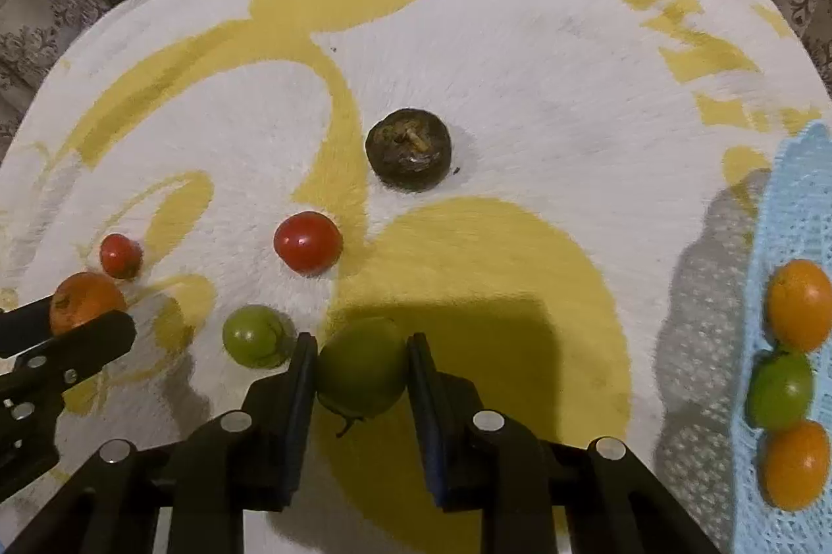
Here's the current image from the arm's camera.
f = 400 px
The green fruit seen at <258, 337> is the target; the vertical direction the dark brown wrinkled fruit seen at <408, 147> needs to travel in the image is down.
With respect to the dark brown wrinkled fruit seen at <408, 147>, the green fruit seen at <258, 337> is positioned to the left in the frame.
